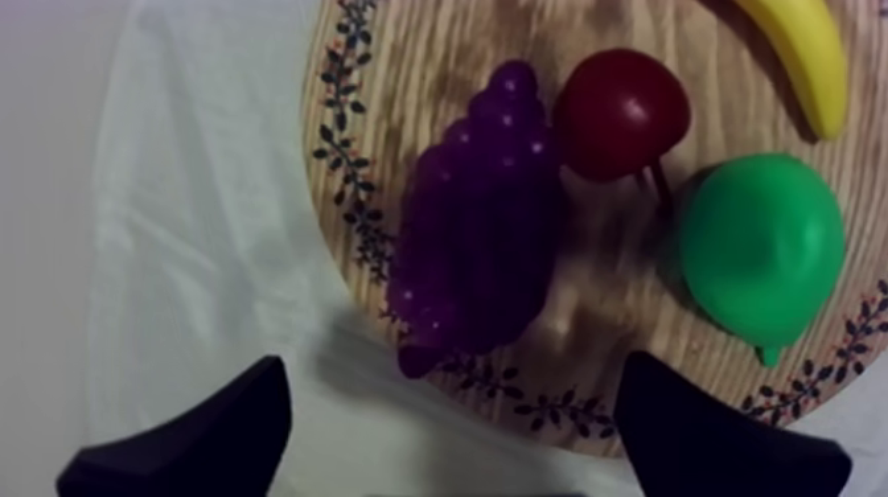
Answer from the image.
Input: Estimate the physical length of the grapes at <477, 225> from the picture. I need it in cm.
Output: 12.5 cm
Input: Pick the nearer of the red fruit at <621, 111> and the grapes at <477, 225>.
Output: The red fruit
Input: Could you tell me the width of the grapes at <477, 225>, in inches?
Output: 2.6 in
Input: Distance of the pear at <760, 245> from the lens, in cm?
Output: 15.3 cm
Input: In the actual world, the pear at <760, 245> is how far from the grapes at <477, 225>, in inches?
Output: 4.2 in
